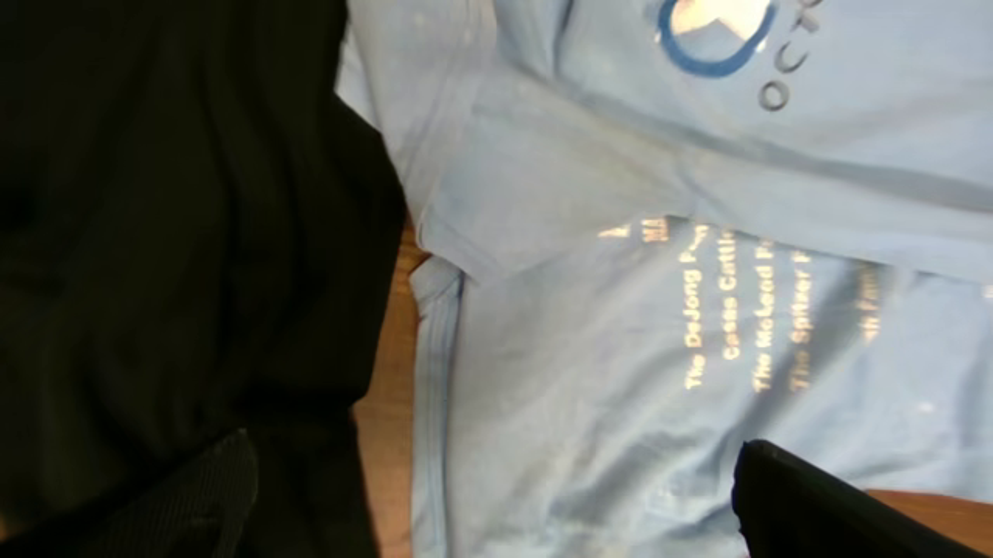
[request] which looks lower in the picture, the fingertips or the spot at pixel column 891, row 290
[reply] In the picture, the fingertips appear lower than the spot at pixel column 891, row 290.
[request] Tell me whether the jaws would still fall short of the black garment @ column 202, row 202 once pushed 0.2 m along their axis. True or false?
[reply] false
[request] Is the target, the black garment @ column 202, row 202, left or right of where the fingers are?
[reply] Going by the photo, left.
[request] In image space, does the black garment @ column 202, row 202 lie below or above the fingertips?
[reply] In the frame, the black garment @ column 202, row 202 is above the fingertips.
